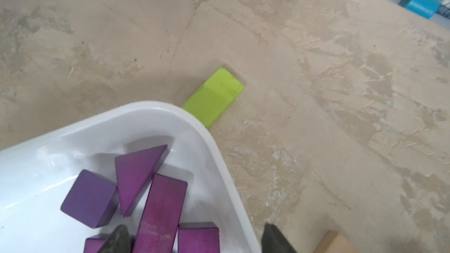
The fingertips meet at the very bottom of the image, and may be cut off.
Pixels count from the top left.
Reaching the white storage bin @ 146,109 means the fingers travel 3.6 cm to the left, 0.9 cm up and 8.7 cm forward.
